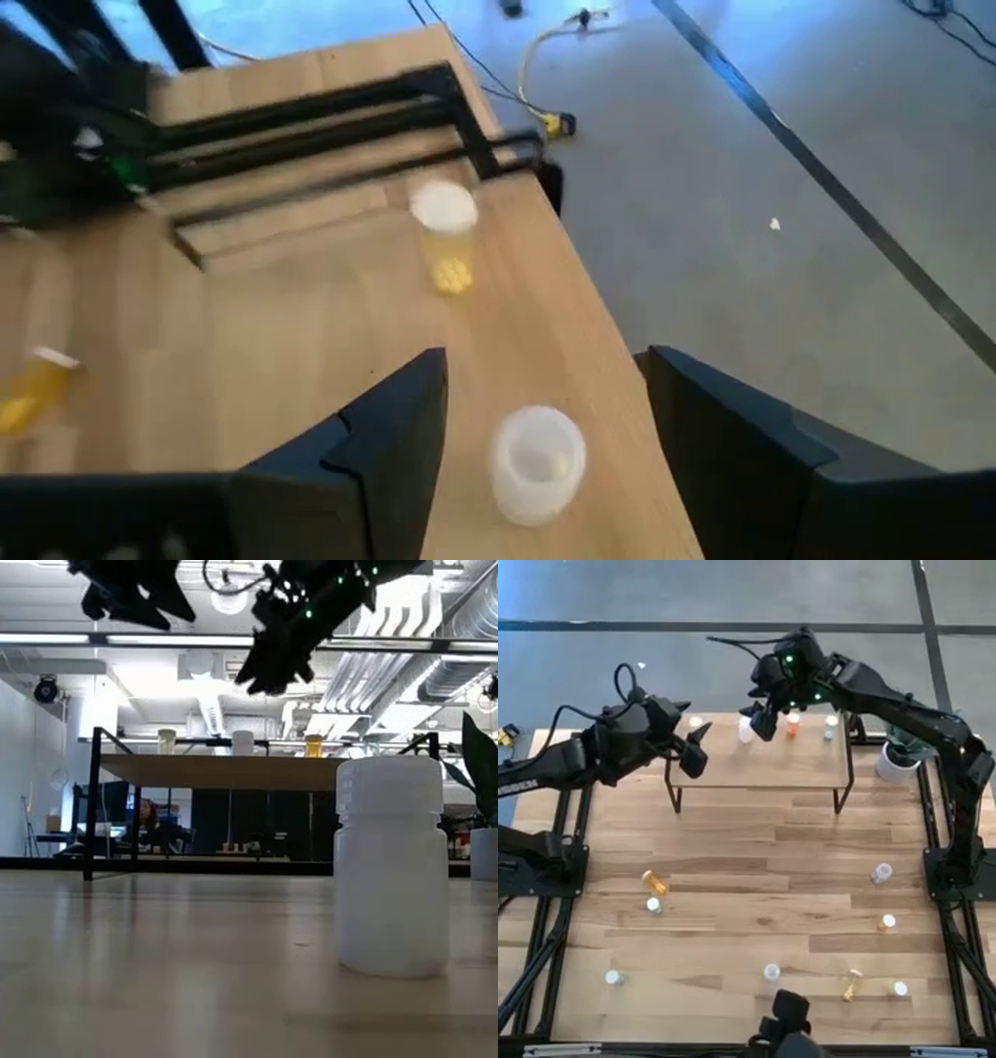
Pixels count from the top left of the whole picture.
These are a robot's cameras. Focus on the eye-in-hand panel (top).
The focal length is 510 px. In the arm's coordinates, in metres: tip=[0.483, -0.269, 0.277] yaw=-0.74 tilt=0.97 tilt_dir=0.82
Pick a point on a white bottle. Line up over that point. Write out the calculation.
White bottle: at (535, 458)
Going straight down, the gripper lands at: (535, 458)
Gap right in the picture ~ 0.000 m
Gap up in the picture ~ 0.000 m
Picture right, in the arm's axes = (cos(yaw), sin(yaw)) = (cos(-0.74), sin(-0.74)) = (0.738, -0.674)
Picture up, in the arm's axes = (-sin(yaw), cos(yaw)) = (0.674, 0.738)
Move = gap right * picture right + gap up * picture up = 0.000 * (0.738, -0.674) + 0.000 * (0.674, 0.738) = (0.000, 0.000) m
Target = tip + move = (0.483, -0.269) + (0.000, 0.000) = (0.483, -0.269) m
Distance to move = sqrt(0.000**2 + 0.000**2) = 0.000 m
Lined up already (within 0.02 m)? 0.000 < 0.02, so yes
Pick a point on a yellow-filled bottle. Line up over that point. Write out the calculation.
Yellow-filled bottle: at (447, 234)
Going straight down, the gripper lands at: (535, 458)
Gap right in the picture ~ -0.035 m
Gap up in the picture ~ 0.095 m
Picture right, in the arm's axes = (cos(yaw), sin(yaw)) = (cos(-0.74), sin(-0.74)) = (0.738, -0.674)
Picture up, in the arm's axes = (-sin(yaw), cos(yaw)) = (0.674, 0.738)
Move = gap right * picture right + gap up * picture up = -0.035 * (0.738, -0.674) + 0.095 * (0.674, 0.738) = (0.038, 0.094) m
Target = tip + move = (0.483, -0.269) + (0.038, 0.094) = (0.521, -0.175) m
Distance to move = sqrt(0.038**2 + 0.094**2) = 0.101 m
Lined up already (within 0.02 m)? 0.101 >= 0.02, so no
